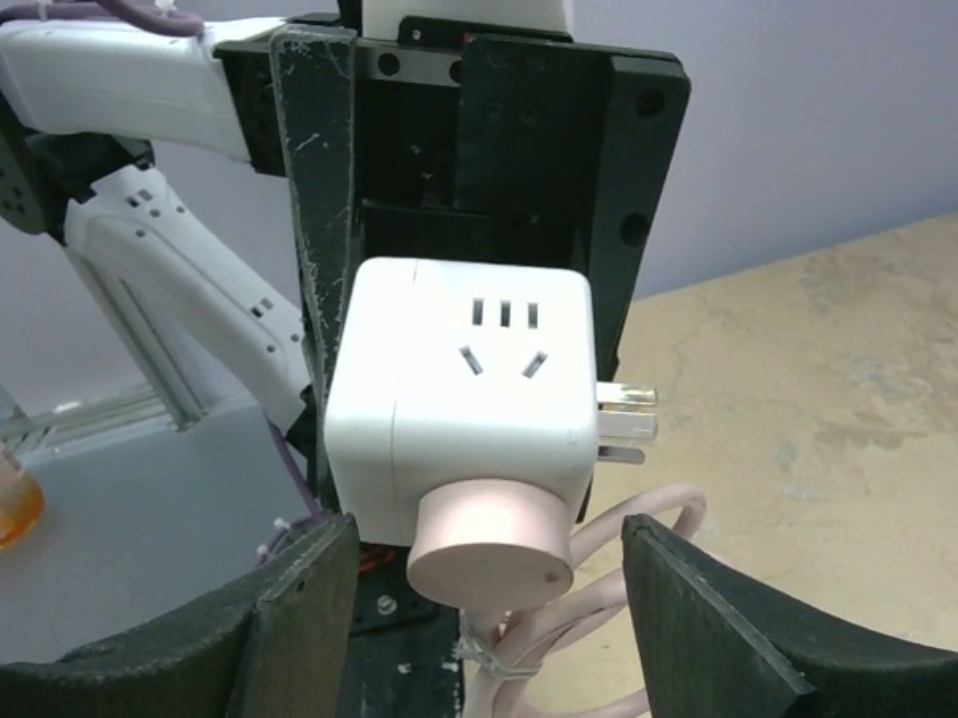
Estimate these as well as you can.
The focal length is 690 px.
the plug at (460, 411) distance from fingertips: 2 cm
